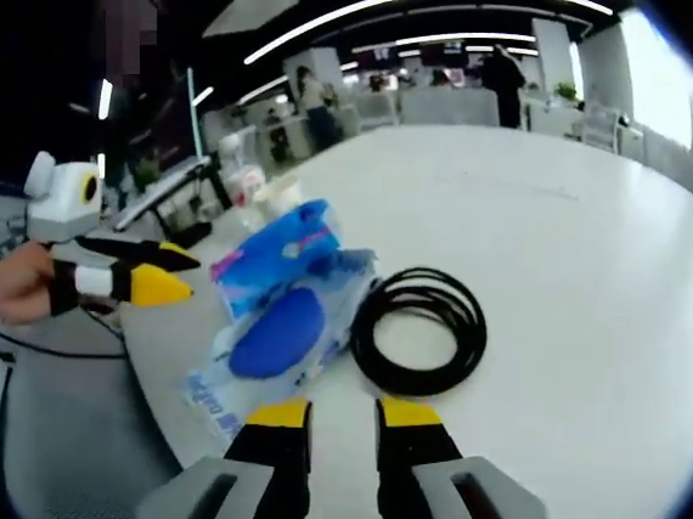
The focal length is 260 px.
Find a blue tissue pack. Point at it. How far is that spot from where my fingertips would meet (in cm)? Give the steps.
Where the fingertips would meet: pixel (356, 390), depth ≈ 12.8 cm
Blue tissue pack: pixel (276, 255), depth ≈ 24.3 cm
Forward = object depth - fingertip depth = 24.3 - 12.8 = 11.5 cm
Right of the fingertips ≈ -6.8 cm
Down from the fingertips ≈ -8.4 cm
Straight-line distance = √(forward² + right² + down²) = √(11.5² + (-6.8)² + (-8.4)²) = 15.8 cm
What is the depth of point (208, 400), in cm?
18.1
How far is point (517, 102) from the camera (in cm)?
159.7
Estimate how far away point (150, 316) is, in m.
0.333
